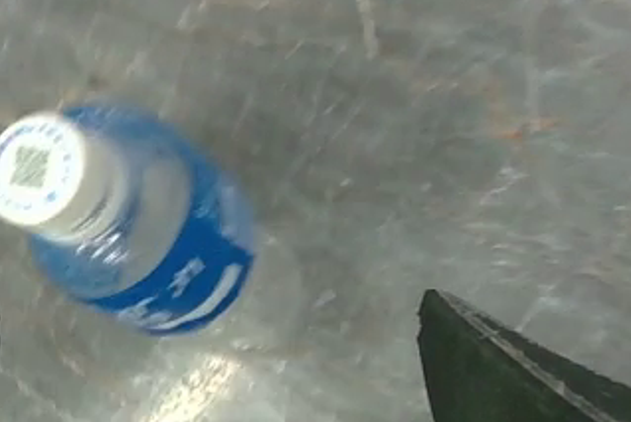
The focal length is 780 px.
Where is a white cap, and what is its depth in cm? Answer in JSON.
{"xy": [52, 173], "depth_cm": 19.8}
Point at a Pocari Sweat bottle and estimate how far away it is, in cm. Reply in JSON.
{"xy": [135, 222], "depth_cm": 21.6}
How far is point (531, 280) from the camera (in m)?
0.36
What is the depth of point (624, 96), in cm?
36.3
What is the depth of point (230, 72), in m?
0.42
